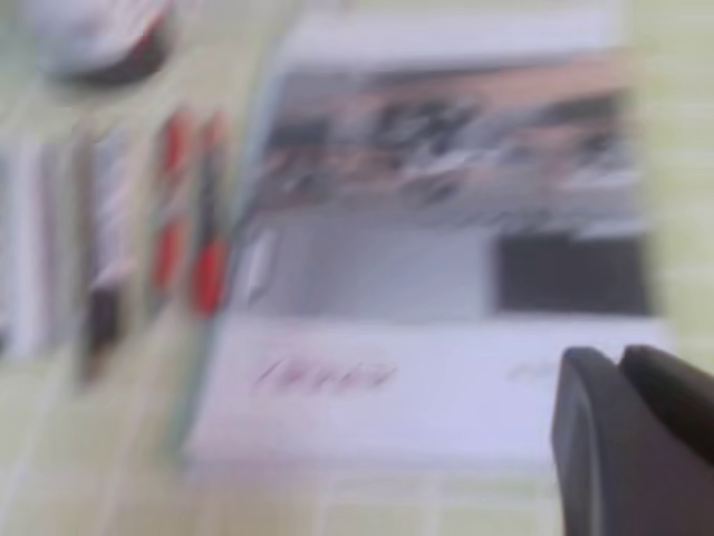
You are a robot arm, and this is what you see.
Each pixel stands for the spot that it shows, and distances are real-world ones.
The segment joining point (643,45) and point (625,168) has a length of 0.13 m.
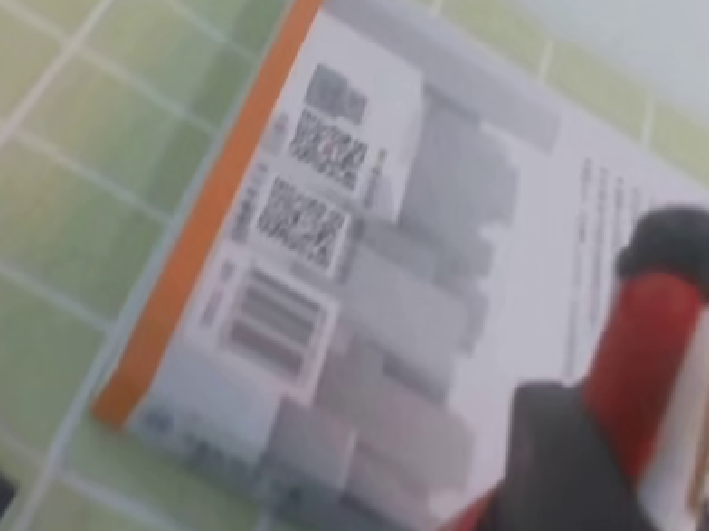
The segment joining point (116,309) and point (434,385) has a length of 0.08 m.
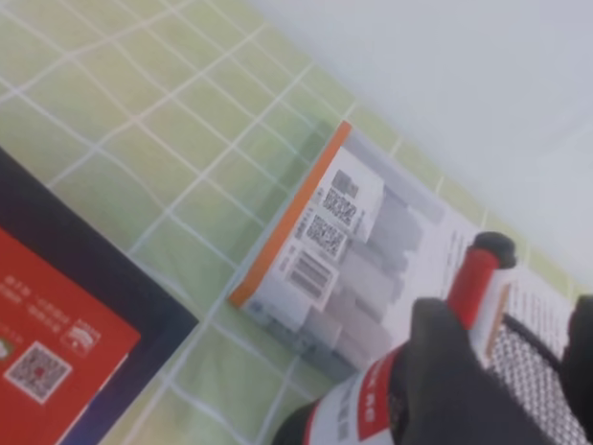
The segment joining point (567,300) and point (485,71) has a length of 0.20 m.
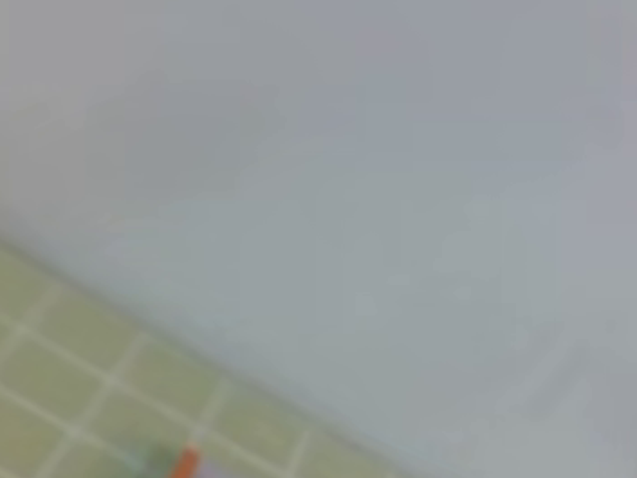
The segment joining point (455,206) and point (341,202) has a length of 0.05 m.
